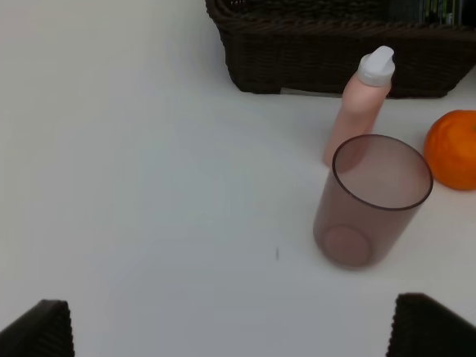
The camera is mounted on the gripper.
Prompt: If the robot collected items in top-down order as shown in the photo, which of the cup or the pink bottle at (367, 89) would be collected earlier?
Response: the pink bottle

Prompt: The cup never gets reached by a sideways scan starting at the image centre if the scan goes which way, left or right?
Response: left

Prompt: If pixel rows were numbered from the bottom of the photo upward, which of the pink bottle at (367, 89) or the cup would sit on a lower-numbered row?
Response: the cup

